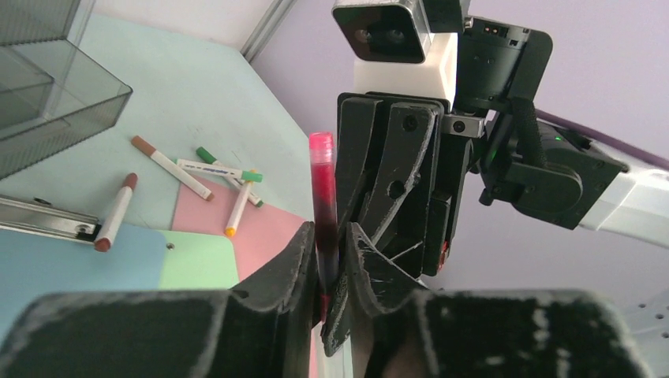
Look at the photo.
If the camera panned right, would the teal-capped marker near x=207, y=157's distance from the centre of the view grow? Yes
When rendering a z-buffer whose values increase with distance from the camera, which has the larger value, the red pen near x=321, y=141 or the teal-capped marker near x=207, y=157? The teal-capped marker
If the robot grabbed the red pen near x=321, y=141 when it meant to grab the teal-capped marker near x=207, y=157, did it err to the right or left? Right
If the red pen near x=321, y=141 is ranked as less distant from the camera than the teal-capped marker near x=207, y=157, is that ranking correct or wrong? Correct
